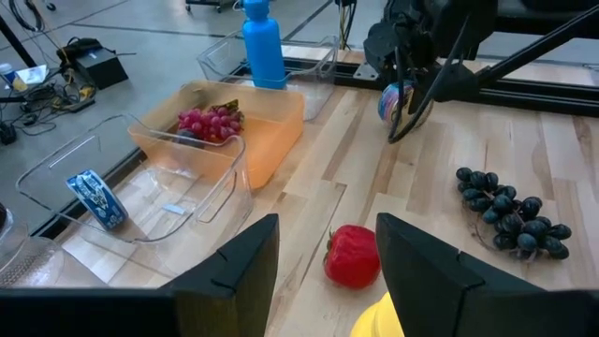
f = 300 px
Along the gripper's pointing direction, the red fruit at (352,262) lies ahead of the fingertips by six inches.
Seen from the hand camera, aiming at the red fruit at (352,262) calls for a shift down.
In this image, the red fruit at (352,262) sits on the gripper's right.
